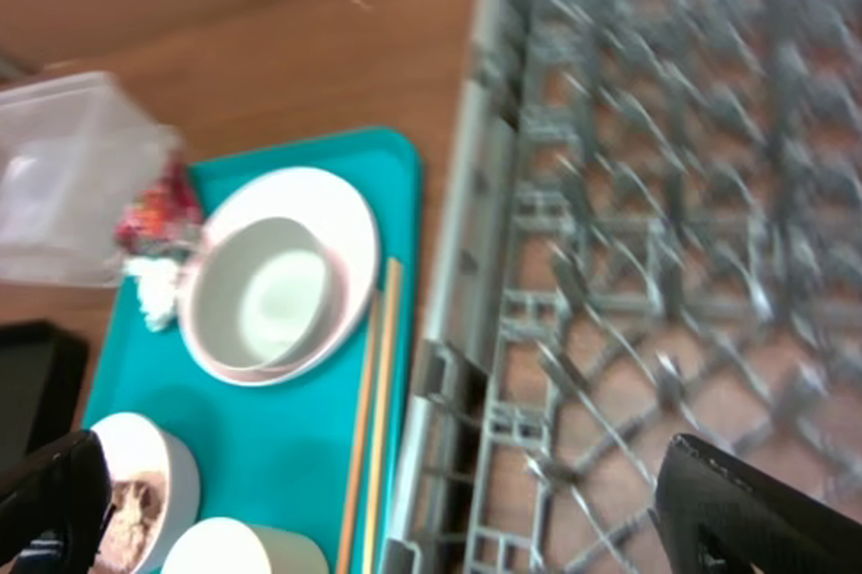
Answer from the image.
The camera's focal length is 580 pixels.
What is the current distance between the fingertips and the teal tray at pixel (269,434)?
=> Approx. 36.2cm
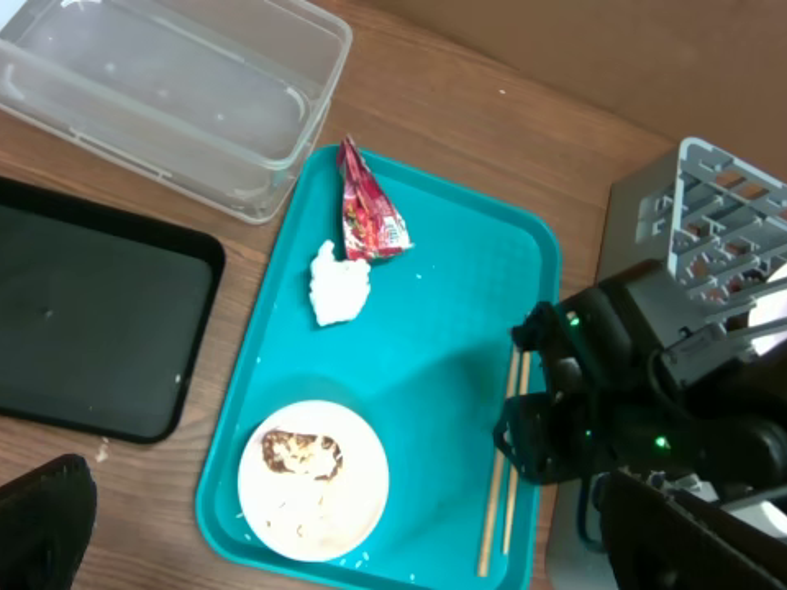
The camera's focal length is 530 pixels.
What is the current distance between the fingertips and the small bowl at pixel (277,494)?
=> Approx. 36.5cm
